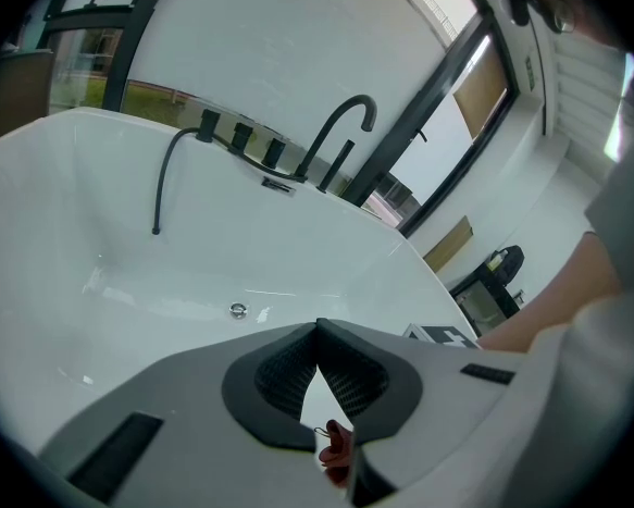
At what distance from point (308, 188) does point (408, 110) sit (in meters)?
0.937

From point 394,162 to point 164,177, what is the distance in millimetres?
1208

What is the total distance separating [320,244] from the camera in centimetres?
62.0

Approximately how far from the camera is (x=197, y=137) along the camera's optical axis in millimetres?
287

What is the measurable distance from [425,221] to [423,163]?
0.607 m

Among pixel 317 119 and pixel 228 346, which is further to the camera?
pixel 317 119

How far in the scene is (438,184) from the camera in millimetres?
1243

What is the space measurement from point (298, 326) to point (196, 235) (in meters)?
0.481

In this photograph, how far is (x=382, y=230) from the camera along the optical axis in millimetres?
710

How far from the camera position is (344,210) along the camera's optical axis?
57.3 centimetres

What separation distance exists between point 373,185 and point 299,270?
82.0 centimetres

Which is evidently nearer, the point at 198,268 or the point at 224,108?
the point at 198,268

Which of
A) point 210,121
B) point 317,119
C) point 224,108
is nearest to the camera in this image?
point 210,121

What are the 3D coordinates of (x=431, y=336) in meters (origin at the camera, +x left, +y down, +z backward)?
(-0.096, 0.071, -0.117)

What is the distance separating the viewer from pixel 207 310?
1.533 feet

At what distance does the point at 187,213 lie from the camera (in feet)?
1.225

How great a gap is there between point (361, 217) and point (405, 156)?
79.1 centimetres

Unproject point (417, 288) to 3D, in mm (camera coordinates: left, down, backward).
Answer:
(-447, 160, -672)

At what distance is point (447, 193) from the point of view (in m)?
1.266

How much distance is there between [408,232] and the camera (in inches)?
61.48

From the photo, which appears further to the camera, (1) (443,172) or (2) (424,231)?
(2) (424,231)

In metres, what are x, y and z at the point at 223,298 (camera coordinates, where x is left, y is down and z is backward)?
(0.327, 0.161, -0.524)

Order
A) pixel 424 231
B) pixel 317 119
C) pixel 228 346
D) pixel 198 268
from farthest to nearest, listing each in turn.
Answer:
pixel 424 231 > pixel 317 119 > pixel 198 268 > pixel 228 346
